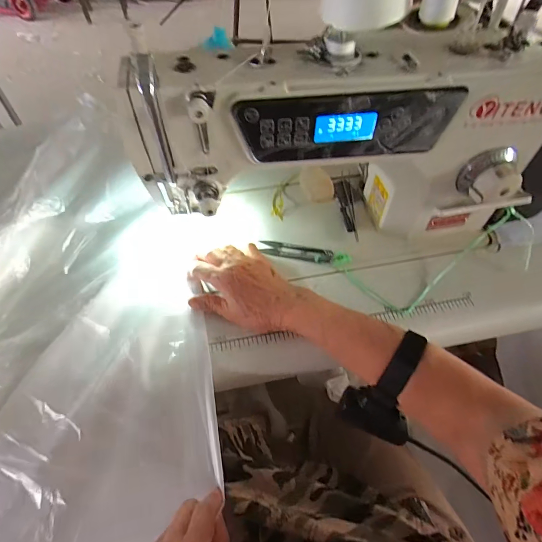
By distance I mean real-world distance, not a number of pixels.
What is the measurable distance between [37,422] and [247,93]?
1.157 ft

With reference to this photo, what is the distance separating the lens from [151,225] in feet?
1.571

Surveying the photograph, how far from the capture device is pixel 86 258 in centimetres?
43.6

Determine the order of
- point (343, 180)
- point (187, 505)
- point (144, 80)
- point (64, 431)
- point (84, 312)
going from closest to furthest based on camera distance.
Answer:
point (144, 80)
point (187, 505)
point (64, 431)
point (84, 312)
point (343, 180)

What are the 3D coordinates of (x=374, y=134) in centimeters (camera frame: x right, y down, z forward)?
(9.7, -12.8, 32.2)

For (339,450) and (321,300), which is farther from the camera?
(339,450)

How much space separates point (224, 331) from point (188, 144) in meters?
0.196

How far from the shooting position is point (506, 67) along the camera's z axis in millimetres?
305

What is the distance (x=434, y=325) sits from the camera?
0.382m

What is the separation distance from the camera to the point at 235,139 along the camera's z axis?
1.015 feet

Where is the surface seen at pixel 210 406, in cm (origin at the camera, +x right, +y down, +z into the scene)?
(-6.0, 13.6, 34.6)

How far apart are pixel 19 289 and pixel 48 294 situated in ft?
0.122

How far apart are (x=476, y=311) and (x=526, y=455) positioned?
0.190 meters

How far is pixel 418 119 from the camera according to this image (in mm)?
317

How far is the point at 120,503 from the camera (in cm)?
32.6

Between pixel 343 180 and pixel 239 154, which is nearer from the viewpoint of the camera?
pixel 239 154

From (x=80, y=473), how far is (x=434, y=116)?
1.549 feet

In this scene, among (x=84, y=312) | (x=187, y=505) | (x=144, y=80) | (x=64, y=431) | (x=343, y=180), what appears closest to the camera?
(x=144, y=80)

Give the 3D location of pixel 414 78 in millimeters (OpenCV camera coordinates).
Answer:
(122, -164, 293)

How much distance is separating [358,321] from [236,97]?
0.230 metres

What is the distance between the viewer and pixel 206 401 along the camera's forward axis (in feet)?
1.141

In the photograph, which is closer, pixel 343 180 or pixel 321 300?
pixel 321 300

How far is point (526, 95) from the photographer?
1.040 ft
